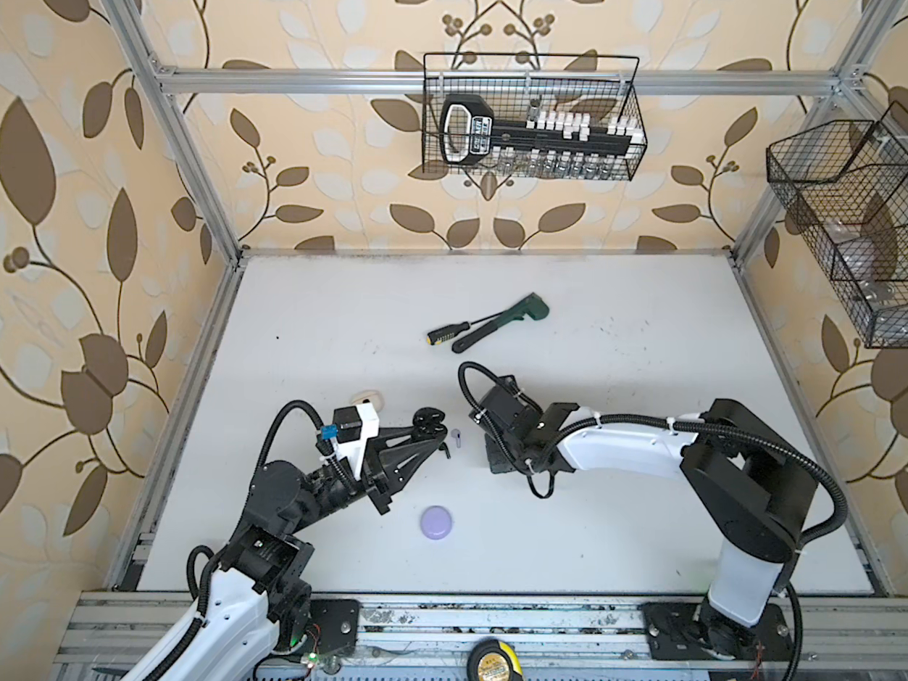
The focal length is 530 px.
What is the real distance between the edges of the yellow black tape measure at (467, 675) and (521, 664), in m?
0.071
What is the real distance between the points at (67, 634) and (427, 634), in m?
0.508
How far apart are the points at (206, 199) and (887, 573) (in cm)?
140.2
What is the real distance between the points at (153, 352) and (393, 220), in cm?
54.3
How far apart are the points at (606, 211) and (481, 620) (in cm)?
83.0
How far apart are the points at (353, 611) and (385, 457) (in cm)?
28.8
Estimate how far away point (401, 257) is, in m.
1.221
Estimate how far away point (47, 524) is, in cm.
71.7
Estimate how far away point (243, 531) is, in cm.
63.0
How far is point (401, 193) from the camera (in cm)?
113.3
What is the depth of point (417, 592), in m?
0.790
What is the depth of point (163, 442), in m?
0.986
